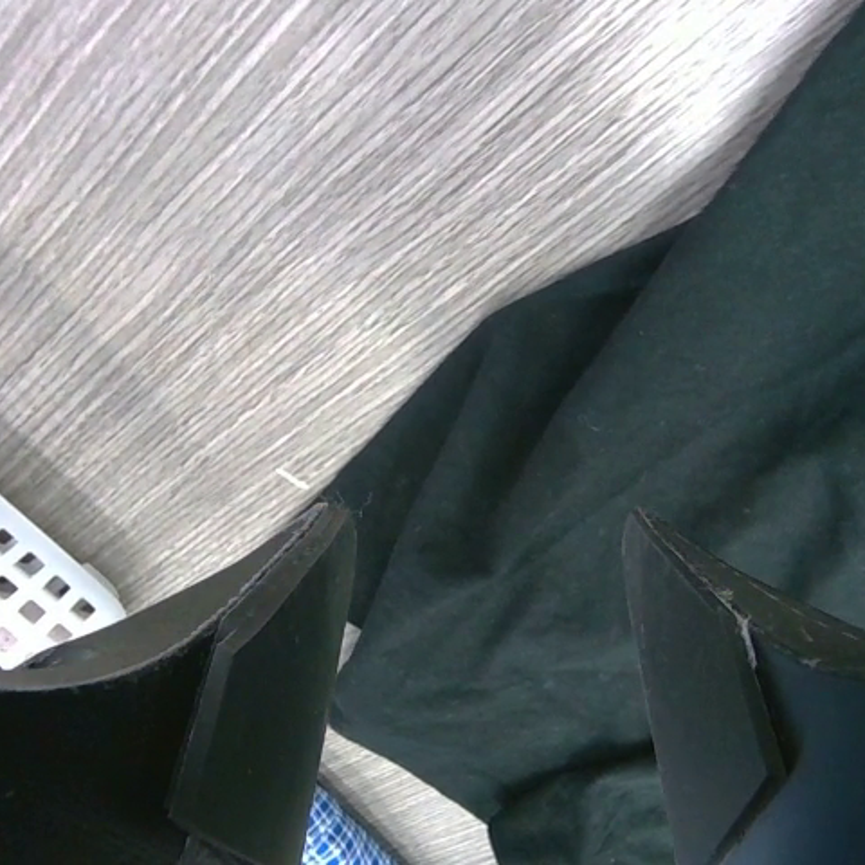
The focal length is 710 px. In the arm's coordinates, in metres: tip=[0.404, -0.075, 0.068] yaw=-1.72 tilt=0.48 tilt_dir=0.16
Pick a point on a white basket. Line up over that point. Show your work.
White basket: at (9, 595)
Spot straight below the gripper: (510, 451)
Error right in the picture ≈ -0.144 m
Error up in the picture ≈ -0.049 m
Picture right, in the arm's axes = (cos(yaw), sin(yaw)) = (cos(-1.72), sin(-1.72)) = (-0.149, -0.989)
Picture up, in the arm's axes = (-sin(yaw), cos(yaw)) = (0.989, -0.149)
Move = error right · picture right + error up · picture up = -0.144 · (-0.149, -0.989) + (-0.049) · (0.989, -0.149) = (-0.027, 0.150) m
New position = tip + move = (0.404, -0.075) + (-0.027, 0.150) = (0.377, 0.075) m
Length of the move = √((-0.027)² + 0.150²) = 0.152 m
Lined up to begin with (within 0.02 m)? 0.152 ≥ 0.02, so no
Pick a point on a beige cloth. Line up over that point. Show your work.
Beige cloth: at (218, 220)
Spot straight below the gripper: (510, 451)
Error right in the picture ≈ -0.079 m
Error up in the picture ≈ 0.053 m
Picture right, in the arm's axes = (cos(yaw), sin(yaw)) = (cos(-1.72), sin(-1.72)) = (-0.149, -0.989)
Picture up, in the arm's axes = (-sin(yaw), cos(yaw)) = (0.989, -0.149)
Move = error right · picture right + error up · picture up = -0.079 · (-0.149, -0.989) + 0.053 · (0.989, -0.149) = (0.064, 0.070) m
New position = tip + move = (0.404, -0.075) + (0.064, 0.070) = (0.468, -0.005) m
Length of the move = √(0.064² + 0.070²) = 0.095 m
Lined up to begin with (within 0.02 m)? 0.095 ≥ 0.02, so no
